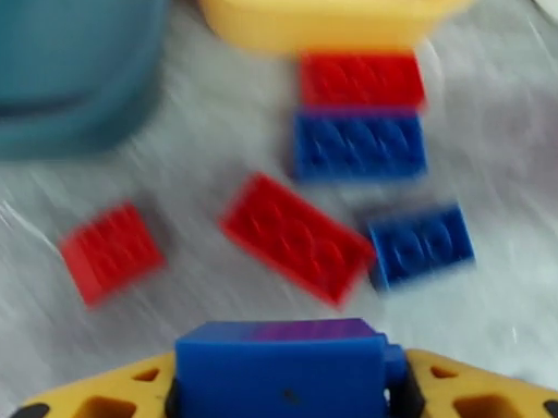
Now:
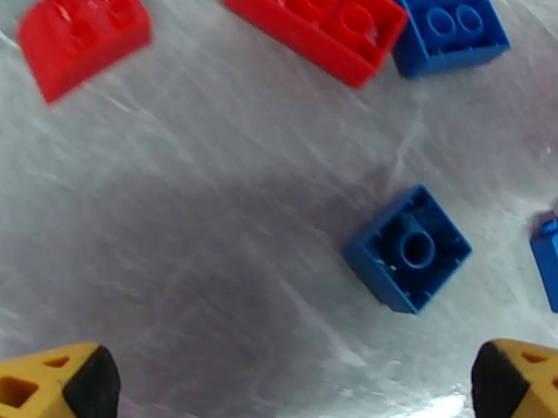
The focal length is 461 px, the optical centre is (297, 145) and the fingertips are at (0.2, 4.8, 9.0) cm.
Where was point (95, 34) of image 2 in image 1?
[119, 268]
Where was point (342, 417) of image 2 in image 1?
out of view
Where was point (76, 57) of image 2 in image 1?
[107, 285]
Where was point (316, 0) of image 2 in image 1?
[292, 239]
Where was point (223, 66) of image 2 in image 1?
[223, 286]
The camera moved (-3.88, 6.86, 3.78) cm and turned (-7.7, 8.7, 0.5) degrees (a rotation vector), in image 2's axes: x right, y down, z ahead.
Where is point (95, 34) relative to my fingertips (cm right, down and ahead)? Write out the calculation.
Match in image 1: (119, 268)
Lens distortion: too large to triangulate
Depth ≈ 14.1 cm
Right of the camera ≈ -6.9 cm
Down from the camera ≈ -3.8 cm
Offset = (right, down, depth) - fingertips = (-6.9, -3.8, 14.1) - (0.2, 4.8, 9.0) = (-7.1, -8.6, 5.1) cm
Is that point where the fingertips would close? no
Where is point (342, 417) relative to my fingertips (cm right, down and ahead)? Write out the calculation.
Match in image 1: out of view, so can't triangulate
Depth ≈ 14.5 cm
Right of the camera ≈ 1.6 cm
Down from the camera ≈ 10.0 cm
Offset = (right, down, depth) - fingertips = (1.6, 10.0, 14.5) - (0.2, 4.8, 9.0) = (1.4, 5.2, 5.5) cm
Is that point where the fingertips would close? no
